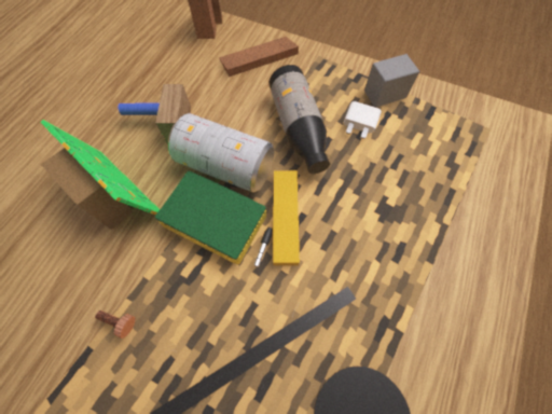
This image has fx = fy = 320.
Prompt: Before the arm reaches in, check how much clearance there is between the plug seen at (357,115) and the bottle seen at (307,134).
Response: around 3.7 cm

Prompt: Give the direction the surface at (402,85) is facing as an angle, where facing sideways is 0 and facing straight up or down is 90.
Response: around 0 deg

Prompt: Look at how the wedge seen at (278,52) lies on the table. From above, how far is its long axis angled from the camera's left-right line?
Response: around 25 deg

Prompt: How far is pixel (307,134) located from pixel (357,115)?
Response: around 10.1 cm

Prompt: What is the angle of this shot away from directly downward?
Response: around 24 deg

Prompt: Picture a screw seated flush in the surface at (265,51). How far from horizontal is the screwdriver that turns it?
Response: around 74 deg

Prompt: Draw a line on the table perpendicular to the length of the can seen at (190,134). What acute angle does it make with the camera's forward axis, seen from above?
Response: around 24 deg

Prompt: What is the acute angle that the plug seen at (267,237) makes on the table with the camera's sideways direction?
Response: around 71 deg

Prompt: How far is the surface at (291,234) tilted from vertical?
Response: around 90 deg

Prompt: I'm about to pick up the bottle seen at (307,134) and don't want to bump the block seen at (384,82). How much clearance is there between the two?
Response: around 9.3 cm

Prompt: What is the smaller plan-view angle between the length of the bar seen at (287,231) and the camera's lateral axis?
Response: around 90 deg

